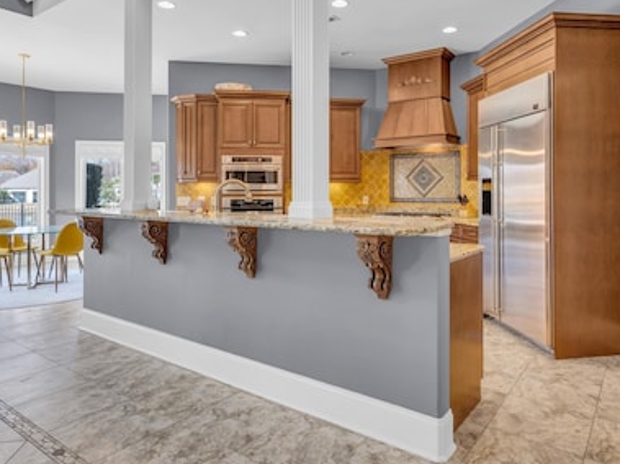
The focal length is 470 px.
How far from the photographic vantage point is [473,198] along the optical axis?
18.5ft

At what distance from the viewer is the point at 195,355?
129 inches

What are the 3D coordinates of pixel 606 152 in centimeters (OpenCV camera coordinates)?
(212, -57, 324)

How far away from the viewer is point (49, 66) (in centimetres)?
649

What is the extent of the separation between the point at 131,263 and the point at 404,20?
11.3 feet

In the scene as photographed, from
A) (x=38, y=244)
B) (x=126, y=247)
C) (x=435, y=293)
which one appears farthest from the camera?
(x=38, y=244)

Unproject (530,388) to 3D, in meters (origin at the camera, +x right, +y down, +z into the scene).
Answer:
(1.37, 0.95, 2.93)

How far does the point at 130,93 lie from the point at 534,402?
3.53 m

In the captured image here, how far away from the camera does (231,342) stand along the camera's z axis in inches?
121

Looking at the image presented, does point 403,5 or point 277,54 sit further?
point 277,54

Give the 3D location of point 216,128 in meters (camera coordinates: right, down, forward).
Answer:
(-1.18, -1.34, 5.98)

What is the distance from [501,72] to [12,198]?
7.78 meters

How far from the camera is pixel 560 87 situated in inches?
124

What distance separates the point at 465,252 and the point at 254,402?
57.9 inches

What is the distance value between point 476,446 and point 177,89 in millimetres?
5642

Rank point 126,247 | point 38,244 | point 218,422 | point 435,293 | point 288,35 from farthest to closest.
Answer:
point 38,244
point 288,35
point 126,247
point 218,422
point 435,293

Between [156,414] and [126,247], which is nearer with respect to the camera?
[156,414]

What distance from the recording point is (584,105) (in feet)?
10.4

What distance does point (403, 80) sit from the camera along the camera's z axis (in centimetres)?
578

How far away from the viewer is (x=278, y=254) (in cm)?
276

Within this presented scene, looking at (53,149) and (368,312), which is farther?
(53,149)

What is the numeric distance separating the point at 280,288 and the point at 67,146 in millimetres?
6950

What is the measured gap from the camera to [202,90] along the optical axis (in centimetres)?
633
